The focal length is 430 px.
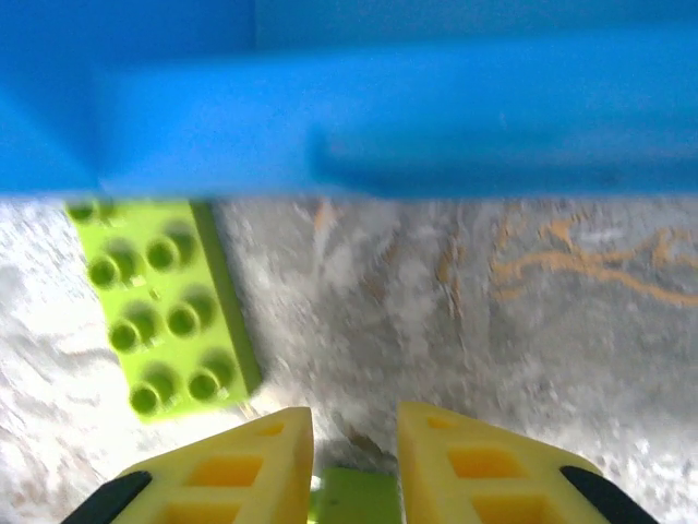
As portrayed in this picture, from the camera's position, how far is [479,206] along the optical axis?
0.325 ft

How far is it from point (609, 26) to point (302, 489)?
0.113 m

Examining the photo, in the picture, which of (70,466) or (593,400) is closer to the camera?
(593,400)

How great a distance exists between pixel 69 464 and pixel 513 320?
0.132 m

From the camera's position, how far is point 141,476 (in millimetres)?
62

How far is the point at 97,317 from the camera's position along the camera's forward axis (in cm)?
11.8

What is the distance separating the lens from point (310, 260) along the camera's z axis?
0.350ft

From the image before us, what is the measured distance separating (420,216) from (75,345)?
10.2 cm

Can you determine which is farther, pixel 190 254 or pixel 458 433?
pixel 190 254

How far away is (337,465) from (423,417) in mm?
42

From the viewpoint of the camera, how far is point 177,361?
0.105 meters

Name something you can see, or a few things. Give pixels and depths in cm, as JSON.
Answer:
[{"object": "small lime lego", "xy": [351, 498], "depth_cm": 9.9}]

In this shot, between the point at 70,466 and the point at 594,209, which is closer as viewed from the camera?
the point at 594,209

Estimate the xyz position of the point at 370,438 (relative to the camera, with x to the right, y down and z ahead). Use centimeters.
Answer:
(0.5, 4.5, 10.9)

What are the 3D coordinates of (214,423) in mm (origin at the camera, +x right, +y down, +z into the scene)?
(-37, 44, 116)

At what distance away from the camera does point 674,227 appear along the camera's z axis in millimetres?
93

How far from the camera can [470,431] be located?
2.94 inches

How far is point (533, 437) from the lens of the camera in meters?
0.103
